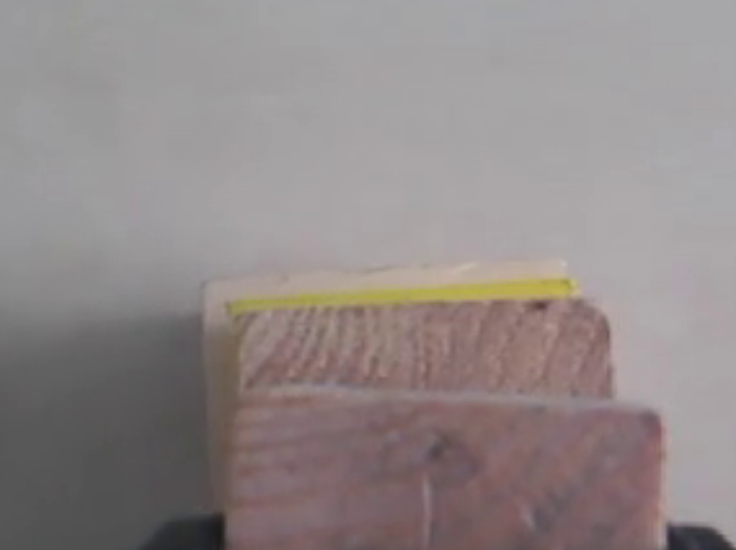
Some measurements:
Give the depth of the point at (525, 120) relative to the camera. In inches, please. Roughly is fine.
The point at (525, 120) sits about 14 in away.

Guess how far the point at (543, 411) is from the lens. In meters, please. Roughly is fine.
0.11 m or so.

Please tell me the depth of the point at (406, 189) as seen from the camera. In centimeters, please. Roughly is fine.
It's 35 cm away.

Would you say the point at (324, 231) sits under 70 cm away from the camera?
Yep

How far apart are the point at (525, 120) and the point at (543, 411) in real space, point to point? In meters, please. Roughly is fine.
Somewhere around 0.25 m.

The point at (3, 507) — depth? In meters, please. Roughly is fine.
Close to 0.34 m.

